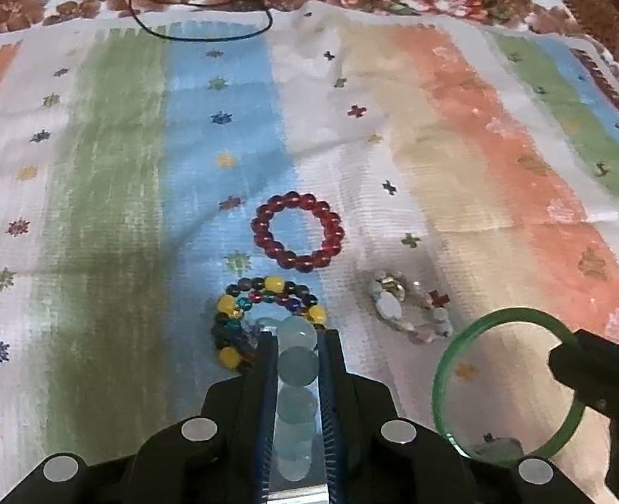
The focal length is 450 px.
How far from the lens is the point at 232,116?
43.3 centimetres

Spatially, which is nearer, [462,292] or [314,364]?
[314,364]

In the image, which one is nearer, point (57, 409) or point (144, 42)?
point (57, 409)

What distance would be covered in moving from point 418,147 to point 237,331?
0.873 ft

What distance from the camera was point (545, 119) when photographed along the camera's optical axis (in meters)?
0.53

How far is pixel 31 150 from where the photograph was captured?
372mm

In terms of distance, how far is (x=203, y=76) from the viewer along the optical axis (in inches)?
18.41

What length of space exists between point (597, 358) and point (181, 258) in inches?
11.07

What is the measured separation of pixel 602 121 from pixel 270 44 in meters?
0.51

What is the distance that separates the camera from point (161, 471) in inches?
2.45

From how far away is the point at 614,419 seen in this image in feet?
0.41

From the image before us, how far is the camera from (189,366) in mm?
282

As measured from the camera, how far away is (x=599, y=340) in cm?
16.3

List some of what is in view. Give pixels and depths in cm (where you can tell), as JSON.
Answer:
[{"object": "pale blue bead bracelet", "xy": [295, 416]}, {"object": "multicoloured bead bracelet", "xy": [259, 321]}, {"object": "striped cloth", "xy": [115, 164], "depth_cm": 37.5}, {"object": "pale clear-bead bracelet", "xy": [405, 314]}, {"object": "red bead bracelet", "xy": [298, 231]}]

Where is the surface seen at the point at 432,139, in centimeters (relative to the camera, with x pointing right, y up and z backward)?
(13.2, 11.9, -45.3)

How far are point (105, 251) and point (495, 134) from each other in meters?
0.43

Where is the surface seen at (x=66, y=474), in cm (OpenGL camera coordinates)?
(-3.9, -3.6, -5.8)

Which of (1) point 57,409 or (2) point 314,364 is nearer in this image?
(2) point 314,364
